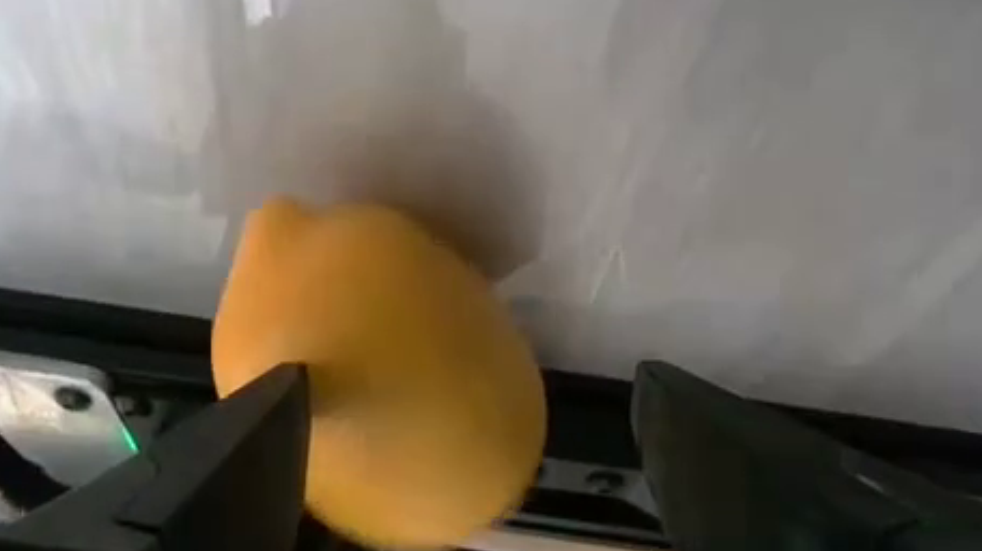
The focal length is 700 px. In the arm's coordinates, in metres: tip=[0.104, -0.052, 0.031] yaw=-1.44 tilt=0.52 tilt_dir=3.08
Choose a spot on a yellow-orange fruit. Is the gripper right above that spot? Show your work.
Yellow-orange fruit: at (382, 377)
Where the gripper would land: (476, 313)
Offset right in the image ≈ -0.015 m
Offset up in the image ≈ -0.003 m
Image right, in the arm's axes = (cos(yaw), sin(yaw)) = (cos(-1.44), sin(-1.44)) = (0.130, -0.991)
Image up, in the arm's axes = (-sin(yaw), cos(yaw)) = (0.991, 0.130)
Move = offset right · image right + offset up · image up = -0.015 · (0.130, -0.991) + (-0.003) · (0.991, 0.130) = (-0.005, 0.014) m
New position = tip + move = (0.104, -0.052) + (-0.005, 0.014) = (0.099, -0.038) m
Distance to move = √((-0.005)² + 0.014²) = 0.015 m
Lined up (within 0.02 m)? 0.015 < 0.02, so yes
